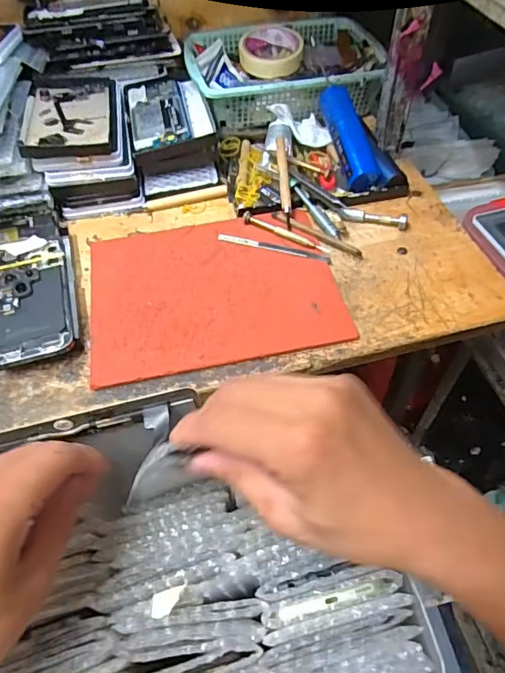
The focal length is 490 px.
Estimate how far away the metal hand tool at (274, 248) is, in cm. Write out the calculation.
Edge pixels: (217, 236), (330, 259)
Real size across the view ≈ 12.8 cm
Size in pixels = √((330 − 217)² + (259 − 236)²) = 115 px
Depth = focal length × real size ÷ size in pixels = 490 × 12.8 ÷ 115 = 54.5 cm
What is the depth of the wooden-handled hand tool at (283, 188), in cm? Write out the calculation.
Edge pixels: (280, 135), (288, 230)
Real size across the view ≈ 11.2 cm
Size in pixels = √((288 − 280)² + (230 − 135)²) = 95 px
Depth = focal length × real size ÷ size in pixels = 490 × 11.2 ÷ 95 = 57.8 cm
